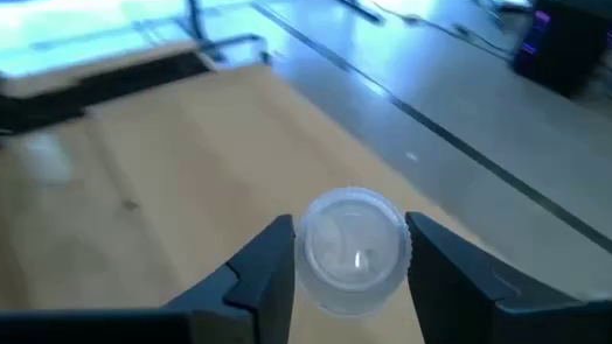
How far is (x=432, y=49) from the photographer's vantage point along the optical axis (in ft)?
8.65

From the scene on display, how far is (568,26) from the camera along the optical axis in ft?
7.00

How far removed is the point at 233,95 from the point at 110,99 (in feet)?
1.05

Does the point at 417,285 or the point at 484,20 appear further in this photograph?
the point at 484,20

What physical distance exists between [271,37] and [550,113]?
185.0 centimetres

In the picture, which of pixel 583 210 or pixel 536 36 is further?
pixel 536 36

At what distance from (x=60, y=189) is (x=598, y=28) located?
2630 millimetres

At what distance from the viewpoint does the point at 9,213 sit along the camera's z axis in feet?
1.52

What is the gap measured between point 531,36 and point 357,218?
2752 mm

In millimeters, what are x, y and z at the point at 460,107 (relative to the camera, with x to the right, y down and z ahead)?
(898, -372, 2150)

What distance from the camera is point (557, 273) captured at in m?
1.40

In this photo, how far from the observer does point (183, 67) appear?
690 millimetres

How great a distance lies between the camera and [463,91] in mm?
2273

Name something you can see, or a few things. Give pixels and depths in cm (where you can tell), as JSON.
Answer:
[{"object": "shelf board", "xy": [110, 188], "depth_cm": 49.9}, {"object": "clear bottle", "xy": [352, 245]}]

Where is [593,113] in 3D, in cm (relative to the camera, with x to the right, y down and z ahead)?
(172.7, -35.0, 218.7)

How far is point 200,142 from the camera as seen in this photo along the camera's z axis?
34.8 cm

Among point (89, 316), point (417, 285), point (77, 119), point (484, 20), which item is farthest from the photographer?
point (484, 20)

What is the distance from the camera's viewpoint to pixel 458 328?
0.228 feet
